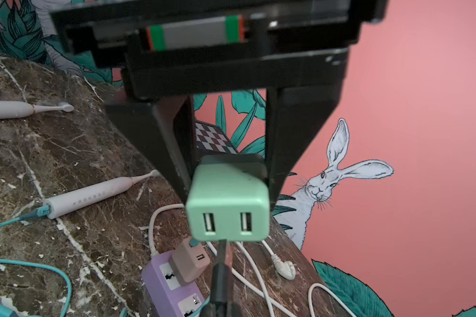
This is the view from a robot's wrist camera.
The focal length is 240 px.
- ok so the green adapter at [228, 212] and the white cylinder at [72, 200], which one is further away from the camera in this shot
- It's the white cylinder.
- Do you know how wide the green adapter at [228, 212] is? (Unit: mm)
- 36 mm
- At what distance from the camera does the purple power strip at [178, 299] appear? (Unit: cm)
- Around 29.4 cm.
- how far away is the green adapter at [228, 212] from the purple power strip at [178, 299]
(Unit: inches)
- Just about 9.1 in.
